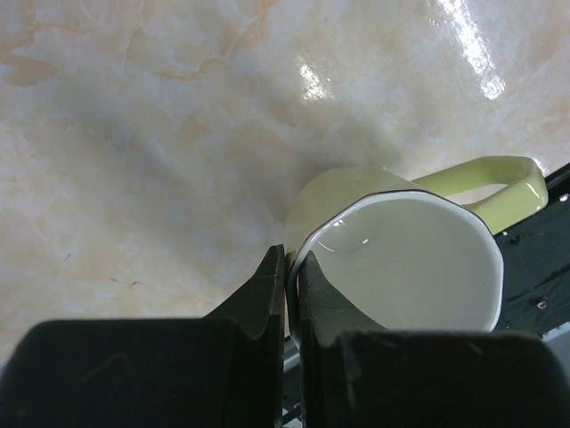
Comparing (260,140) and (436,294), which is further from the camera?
(260,140)

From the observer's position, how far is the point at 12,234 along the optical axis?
0.234m

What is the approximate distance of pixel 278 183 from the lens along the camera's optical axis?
228 millimetres

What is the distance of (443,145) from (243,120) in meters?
0.128

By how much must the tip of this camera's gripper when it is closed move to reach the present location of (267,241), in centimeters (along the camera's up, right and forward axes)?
(0.0, -1.6, 9.8)

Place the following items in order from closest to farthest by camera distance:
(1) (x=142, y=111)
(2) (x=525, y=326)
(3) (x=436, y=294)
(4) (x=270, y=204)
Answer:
(3) (x=436, y=294)
(1) (x=142, y=111)
(4) (x=270, y=204)
(2) (x=525, y=326)

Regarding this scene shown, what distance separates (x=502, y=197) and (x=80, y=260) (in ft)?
0.854

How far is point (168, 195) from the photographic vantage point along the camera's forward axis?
22.7 cm

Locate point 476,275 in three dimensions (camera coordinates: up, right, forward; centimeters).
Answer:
(-2.4, 7.3, 13.5)

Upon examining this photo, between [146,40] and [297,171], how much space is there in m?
0.113

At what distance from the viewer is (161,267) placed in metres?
0.252

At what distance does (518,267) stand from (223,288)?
226mm

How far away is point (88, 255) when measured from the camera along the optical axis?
9.61 inches

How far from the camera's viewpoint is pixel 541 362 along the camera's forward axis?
0.031m

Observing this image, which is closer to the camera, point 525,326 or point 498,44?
point 498,44

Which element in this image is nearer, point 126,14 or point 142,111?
point 126,14

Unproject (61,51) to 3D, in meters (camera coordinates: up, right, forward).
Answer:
(0.089, -0.124, 0.187)

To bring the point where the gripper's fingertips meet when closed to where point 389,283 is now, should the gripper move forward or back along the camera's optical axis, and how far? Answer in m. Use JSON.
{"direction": "forward", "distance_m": 0.029}

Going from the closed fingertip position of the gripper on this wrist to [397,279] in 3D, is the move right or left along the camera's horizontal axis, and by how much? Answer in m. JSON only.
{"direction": "right", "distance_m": 0.053}

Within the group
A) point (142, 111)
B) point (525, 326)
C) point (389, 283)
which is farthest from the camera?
point (525, 326)

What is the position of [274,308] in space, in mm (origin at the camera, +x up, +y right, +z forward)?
(-23, -4, 85)

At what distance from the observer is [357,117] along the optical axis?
211mm

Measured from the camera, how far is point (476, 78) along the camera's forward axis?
0.204 metres

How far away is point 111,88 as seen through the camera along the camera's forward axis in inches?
7.74

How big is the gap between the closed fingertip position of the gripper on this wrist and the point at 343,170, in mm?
89

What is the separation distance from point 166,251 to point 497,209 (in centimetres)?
20.4

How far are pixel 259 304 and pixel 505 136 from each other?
0.693 feet
